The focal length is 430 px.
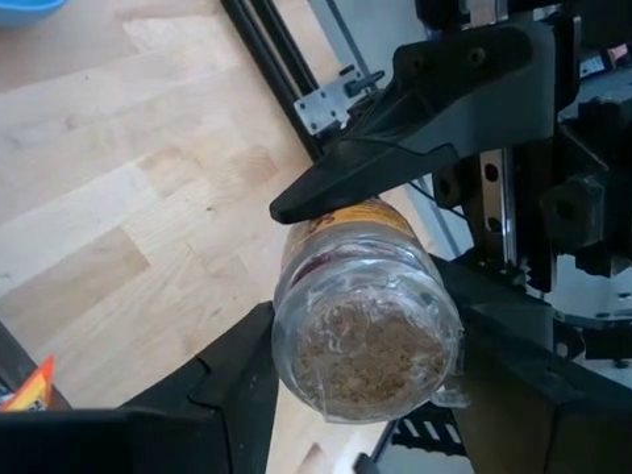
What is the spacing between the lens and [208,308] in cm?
44.4

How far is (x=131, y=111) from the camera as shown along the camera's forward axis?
0.429 metres

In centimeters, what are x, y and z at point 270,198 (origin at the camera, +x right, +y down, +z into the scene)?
(-5.7, -4.9, 53.6)

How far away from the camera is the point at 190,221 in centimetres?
45.0

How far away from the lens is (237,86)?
21.16 inches

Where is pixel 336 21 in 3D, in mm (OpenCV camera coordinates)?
(109, -1150, 2281)

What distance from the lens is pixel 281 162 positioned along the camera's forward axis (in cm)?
56.2

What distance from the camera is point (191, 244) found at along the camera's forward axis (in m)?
0.446

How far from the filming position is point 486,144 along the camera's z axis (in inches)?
4.70

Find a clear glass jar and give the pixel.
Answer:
(369,336)

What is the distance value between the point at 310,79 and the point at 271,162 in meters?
0.153

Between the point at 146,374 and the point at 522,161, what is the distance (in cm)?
36.3

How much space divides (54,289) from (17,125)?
141 millimetres

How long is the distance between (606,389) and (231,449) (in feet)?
0.184

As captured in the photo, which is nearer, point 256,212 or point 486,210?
point 486,210

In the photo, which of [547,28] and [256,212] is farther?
[256,212]

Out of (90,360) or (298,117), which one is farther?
(298,117)

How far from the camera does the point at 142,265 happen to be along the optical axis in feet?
1.329
